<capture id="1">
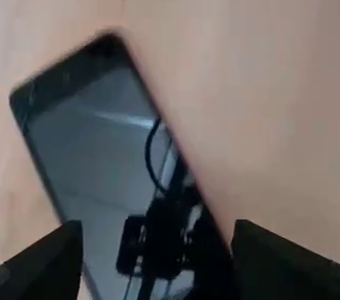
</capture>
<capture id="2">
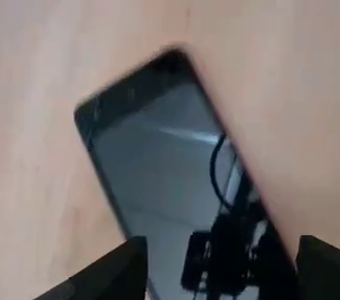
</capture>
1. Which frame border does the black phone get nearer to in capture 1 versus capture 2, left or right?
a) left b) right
a
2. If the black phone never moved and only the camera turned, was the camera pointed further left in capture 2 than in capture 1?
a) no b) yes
b
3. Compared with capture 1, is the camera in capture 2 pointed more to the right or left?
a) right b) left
b
